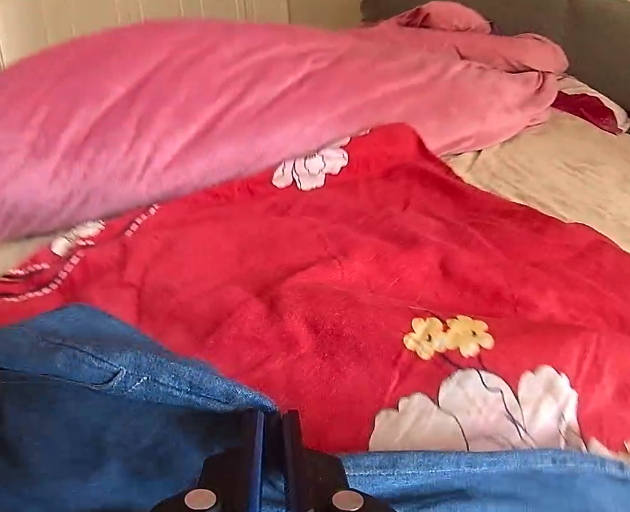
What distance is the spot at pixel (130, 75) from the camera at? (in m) Approximately 0.35 metres.
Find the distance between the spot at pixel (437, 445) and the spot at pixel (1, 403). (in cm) Approximately 22 centimetres.
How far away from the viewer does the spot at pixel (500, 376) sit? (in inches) Approximately 7 inches.
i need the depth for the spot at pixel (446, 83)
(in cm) Approximately 58 centimetres.
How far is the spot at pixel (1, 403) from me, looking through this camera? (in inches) Approximately 5 inches.
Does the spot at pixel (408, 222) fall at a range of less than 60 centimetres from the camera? Yes.
